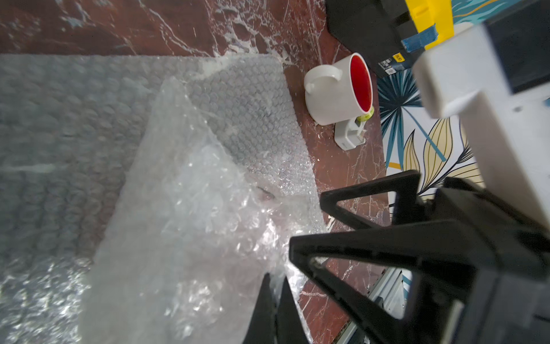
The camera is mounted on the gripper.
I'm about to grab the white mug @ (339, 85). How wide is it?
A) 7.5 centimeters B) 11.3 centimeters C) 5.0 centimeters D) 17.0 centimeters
B
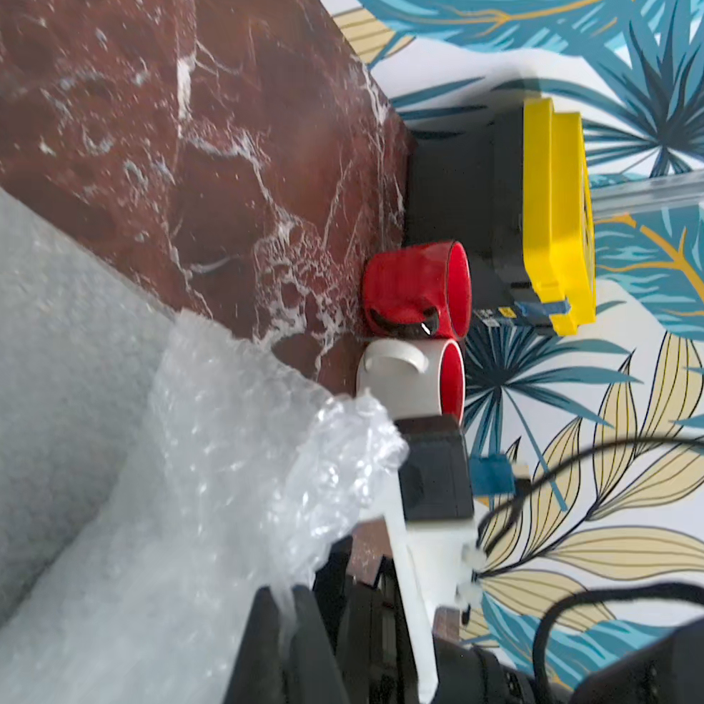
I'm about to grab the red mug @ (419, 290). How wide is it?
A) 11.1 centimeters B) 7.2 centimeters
A
